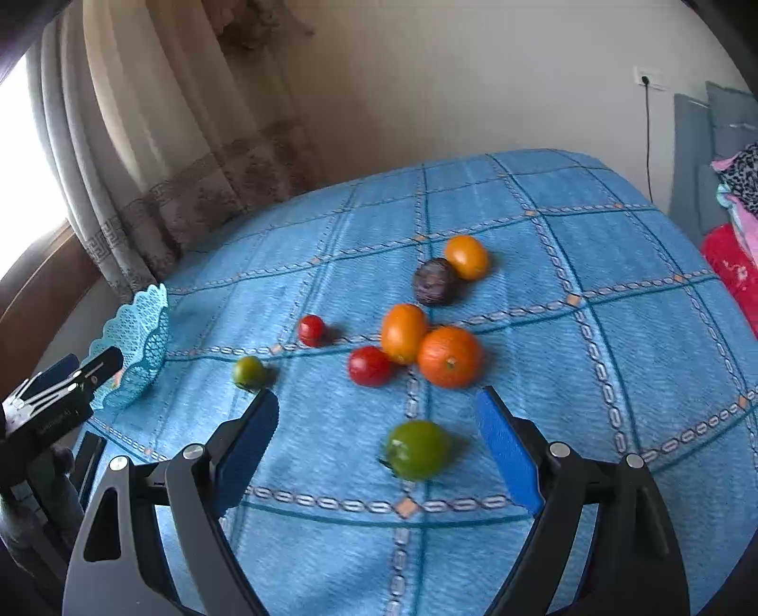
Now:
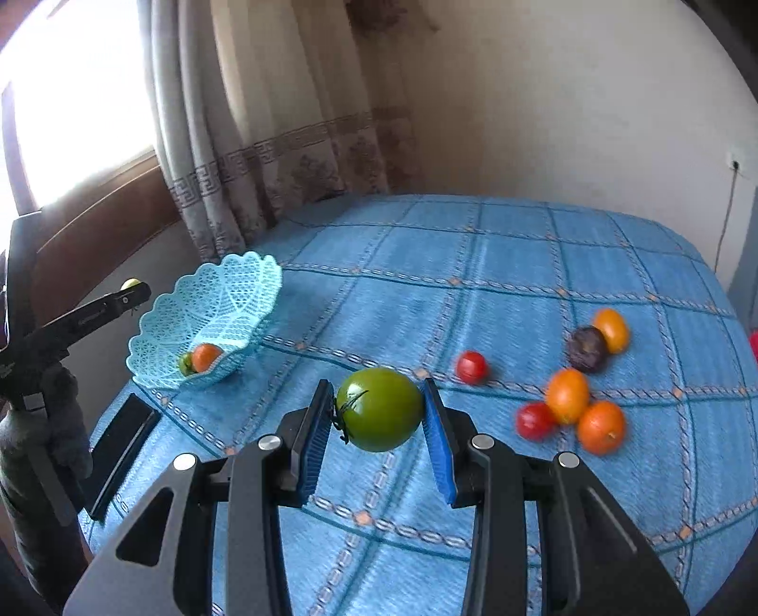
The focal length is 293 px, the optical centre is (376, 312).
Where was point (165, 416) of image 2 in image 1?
[108, 440]
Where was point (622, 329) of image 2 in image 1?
[477, 251]
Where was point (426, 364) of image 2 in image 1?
[281, 339]
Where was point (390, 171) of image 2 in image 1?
[296, 181]
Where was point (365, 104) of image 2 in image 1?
[250, 124]
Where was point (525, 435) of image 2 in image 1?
[361, 383]
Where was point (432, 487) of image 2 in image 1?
[283, 448]
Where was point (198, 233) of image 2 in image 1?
[115, 282]
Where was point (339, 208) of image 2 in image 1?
[234, 227]
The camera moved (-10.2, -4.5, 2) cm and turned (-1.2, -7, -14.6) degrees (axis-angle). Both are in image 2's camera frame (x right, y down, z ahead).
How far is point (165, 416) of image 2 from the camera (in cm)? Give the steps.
Match in image 1: (108, 440)
Lens distortion: too large to triangulate
Depth ≈ 24.2 cm
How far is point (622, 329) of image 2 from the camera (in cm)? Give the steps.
Match in image 1: (477, 251)
Lens distortion: too large to triangulate
Depth ≈ 19.1 cm
